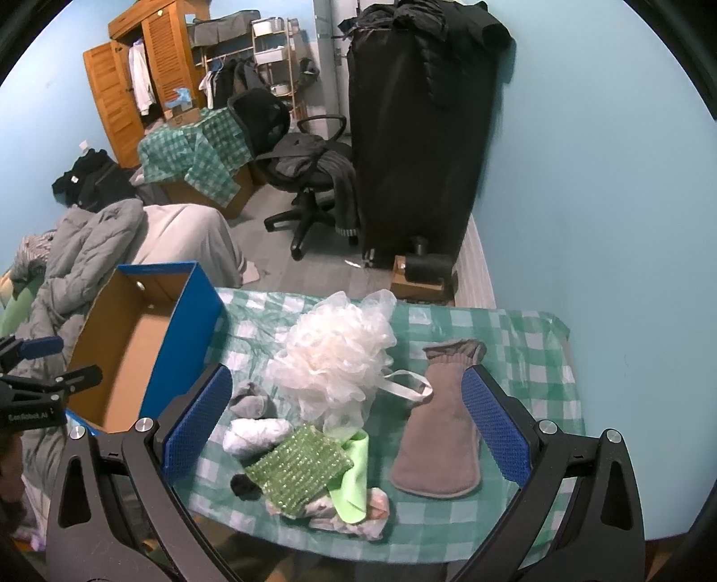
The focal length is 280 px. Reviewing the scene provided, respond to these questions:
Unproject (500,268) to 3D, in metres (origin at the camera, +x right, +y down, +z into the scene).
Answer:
(0.469, -0.067, 0.751)

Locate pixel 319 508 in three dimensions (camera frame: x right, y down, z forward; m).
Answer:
(-0.031, 0.243, 0.236)

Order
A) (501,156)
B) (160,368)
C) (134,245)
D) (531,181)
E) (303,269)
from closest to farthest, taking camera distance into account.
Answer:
(160,368), (531,181), (501,156), (134,245), (303,269)

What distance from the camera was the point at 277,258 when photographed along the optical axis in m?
1.562

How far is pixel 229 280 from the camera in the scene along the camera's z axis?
137.0 centimetres

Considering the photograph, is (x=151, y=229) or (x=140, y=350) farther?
(x=151, y=229)

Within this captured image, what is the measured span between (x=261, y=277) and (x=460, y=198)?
1081 mm

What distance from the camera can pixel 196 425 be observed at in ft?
0.245

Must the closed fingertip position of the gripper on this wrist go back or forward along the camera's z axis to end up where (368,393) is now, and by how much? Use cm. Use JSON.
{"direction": "forward", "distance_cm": 17.7}

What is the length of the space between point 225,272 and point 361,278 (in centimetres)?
71.2

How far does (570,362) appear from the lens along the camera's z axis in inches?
13.45

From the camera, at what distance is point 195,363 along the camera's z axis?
382mm

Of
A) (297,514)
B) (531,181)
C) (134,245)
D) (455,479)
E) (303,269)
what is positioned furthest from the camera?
(303,269)

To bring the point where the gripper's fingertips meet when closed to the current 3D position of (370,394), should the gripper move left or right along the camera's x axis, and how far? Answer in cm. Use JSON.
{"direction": "right", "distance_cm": 2.6}

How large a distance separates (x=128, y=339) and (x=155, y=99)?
2.502 m

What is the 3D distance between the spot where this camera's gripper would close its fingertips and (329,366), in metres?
0.162

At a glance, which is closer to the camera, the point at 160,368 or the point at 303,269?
the point at 160,368

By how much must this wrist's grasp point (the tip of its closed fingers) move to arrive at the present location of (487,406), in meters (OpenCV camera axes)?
(0.049, 0.006, -0.045)

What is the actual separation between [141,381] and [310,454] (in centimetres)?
34.8

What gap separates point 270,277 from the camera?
57.75 inches

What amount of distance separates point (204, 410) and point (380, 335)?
24.2 cm

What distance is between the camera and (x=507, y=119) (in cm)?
60.5

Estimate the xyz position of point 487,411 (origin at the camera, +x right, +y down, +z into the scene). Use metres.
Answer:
(0.051, 0.044, 0.084)

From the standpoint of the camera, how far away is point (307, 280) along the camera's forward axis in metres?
1.443

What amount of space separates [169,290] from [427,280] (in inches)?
41.95

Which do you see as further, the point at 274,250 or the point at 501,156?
the point at 274,250

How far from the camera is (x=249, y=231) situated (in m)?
1.736
